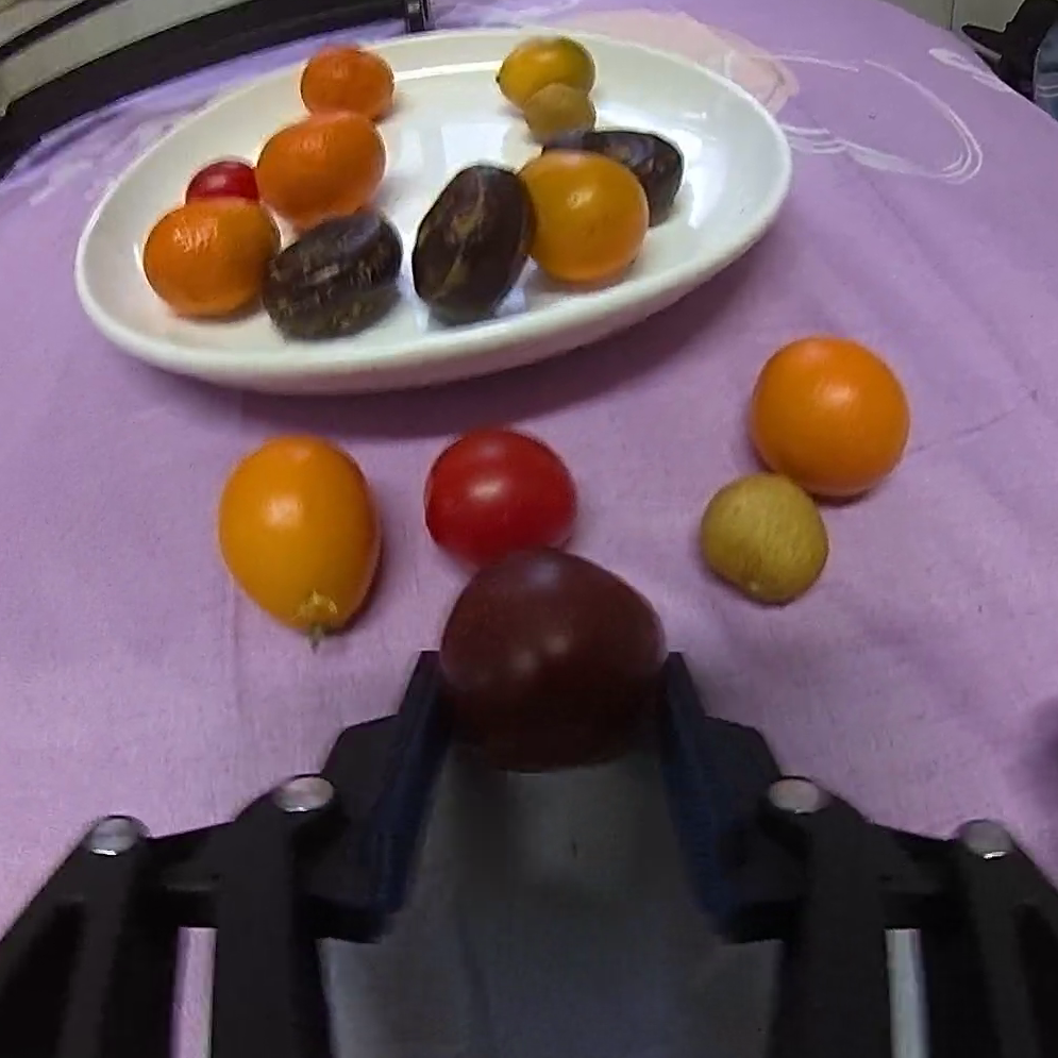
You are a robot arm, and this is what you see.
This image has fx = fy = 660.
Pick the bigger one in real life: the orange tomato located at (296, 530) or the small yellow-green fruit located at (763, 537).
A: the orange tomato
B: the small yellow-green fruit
A
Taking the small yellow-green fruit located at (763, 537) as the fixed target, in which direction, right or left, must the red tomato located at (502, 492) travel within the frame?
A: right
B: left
A
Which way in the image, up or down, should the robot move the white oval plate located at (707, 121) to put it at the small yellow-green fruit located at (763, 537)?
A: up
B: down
B
